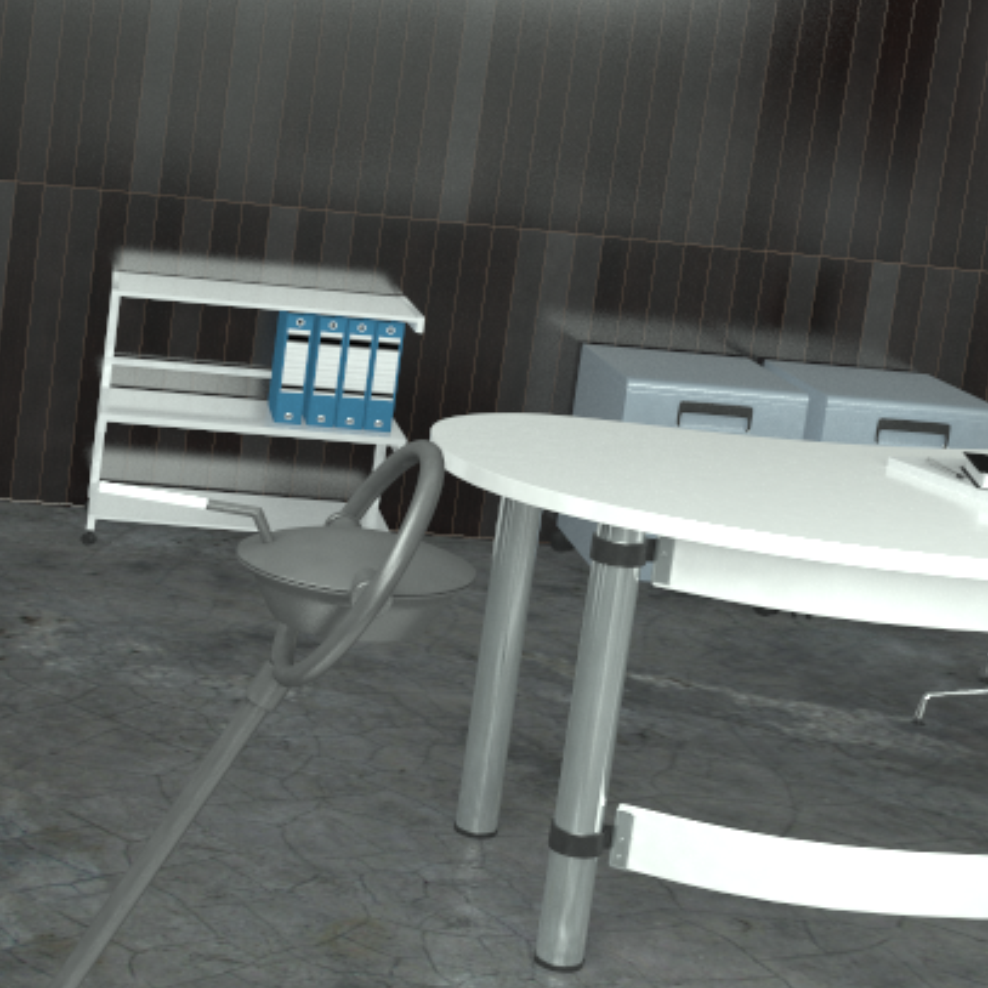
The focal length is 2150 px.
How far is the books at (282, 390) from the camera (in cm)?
569.5
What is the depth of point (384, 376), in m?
5.679
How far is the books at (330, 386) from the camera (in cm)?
570.2
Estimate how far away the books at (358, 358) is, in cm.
570.8
